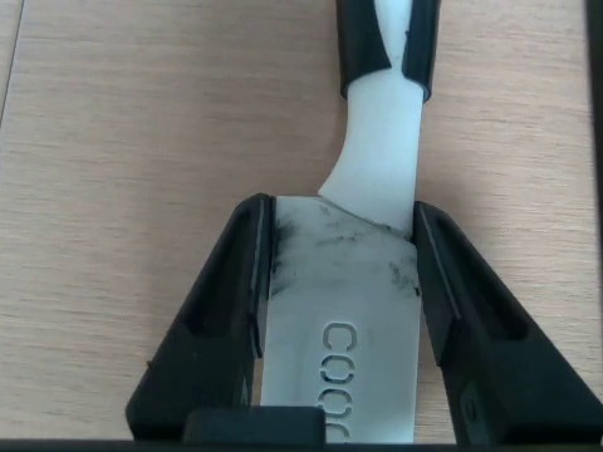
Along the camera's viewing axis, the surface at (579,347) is fourteen centimetres out.
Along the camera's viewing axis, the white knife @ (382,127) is thirteen centimetres out.
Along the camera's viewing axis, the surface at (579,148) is fifteen centimetres out.
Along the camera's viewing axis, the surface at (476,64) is sixteen centimetres out.
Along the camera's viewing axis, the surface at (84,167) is fifteen centimetres out.
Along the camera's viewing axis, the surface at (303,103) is sixteen centimetres out.
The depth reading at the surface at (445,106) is sixteen centimetres.
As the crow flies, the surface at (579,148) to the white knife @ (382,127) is eight centimetres.
